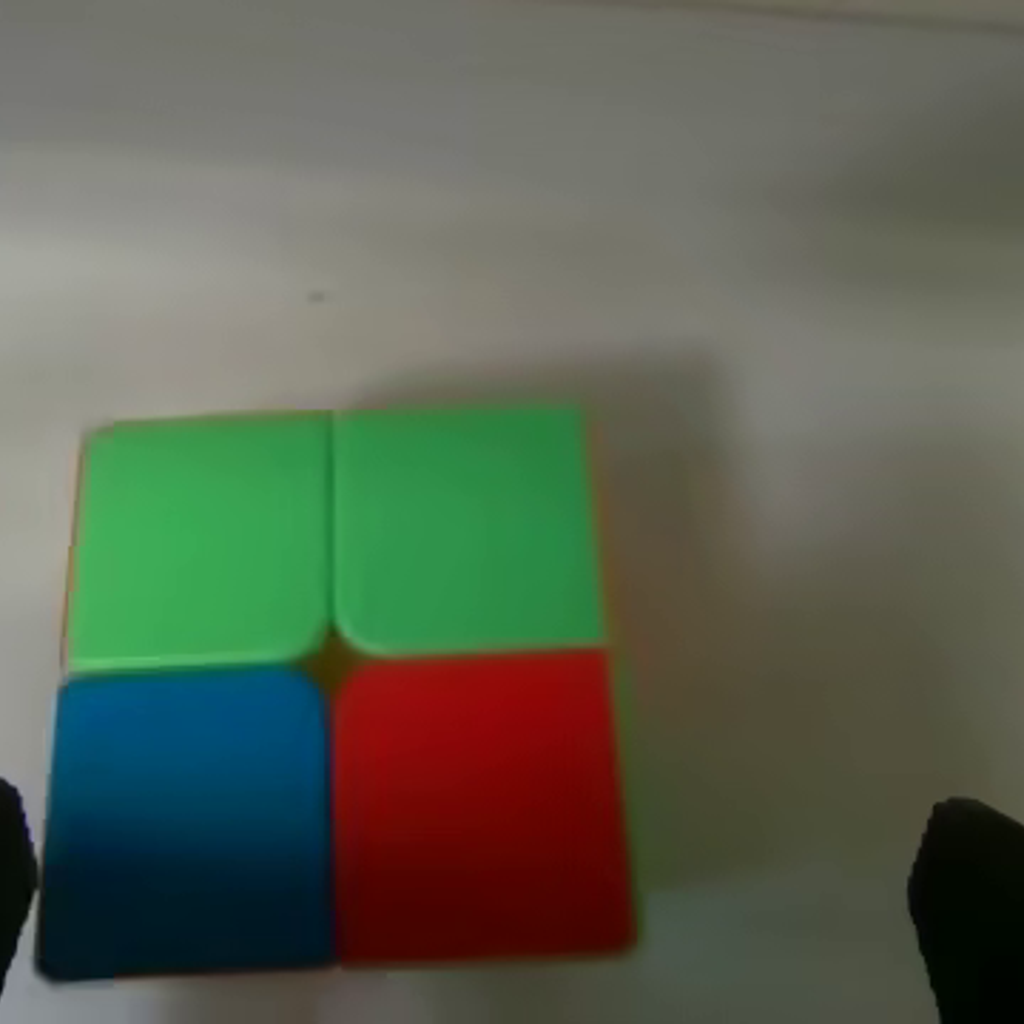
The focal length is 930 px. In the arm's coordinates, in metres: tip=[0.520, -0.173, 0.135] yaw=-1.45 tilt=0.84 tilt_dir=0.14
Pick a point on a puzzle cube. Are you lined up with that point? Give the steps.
Puzzle cube: at (339, 698)
Where the gripper would land if it went straight down: (476, 809)
Offset right in the picture ~ -0.016 m
Offset up in the picture ~ 0.012 m
Picture right, in the arm's axes = (cos(yaw), sin(yaw)) = (cos(-1.45), sin(-1.45)) = (0.121, -0.993)
Picture up, in the arm's axes = (-sin(yaw), cos(yaw)) = (0.993, 0.121)
Move = offset right * picture right + offset up * picture up = -0.016 * (0.121, -0.993) + 0.012 * (0.993, 0.121) = (0.010, 0.017) m
New position = tip + move = (0.520, -0.173) + (0.010, 0.017) = (0.530, -0.156) m
Distance to move = sqrt(0.010**2 + 0.017**2) = 0.01972 m
Lined up (within 0.02 m)? 0.01972 < 0.02, so yes
